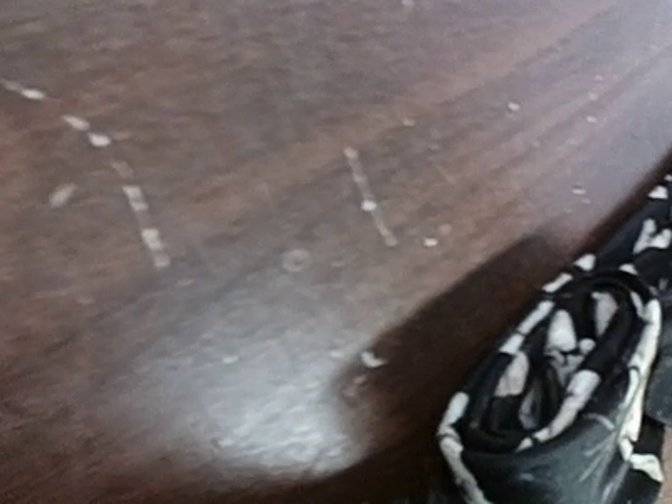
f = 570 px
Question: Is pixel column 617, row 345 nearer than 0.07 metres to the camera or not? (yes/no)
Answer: no

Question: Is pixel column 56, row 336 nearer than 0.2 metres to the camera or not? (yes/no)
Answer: yes

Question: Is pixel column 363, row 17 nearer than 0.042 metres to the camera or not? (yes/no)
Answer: no

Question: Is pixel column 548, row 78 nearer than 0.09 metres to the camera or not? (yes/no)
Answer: no

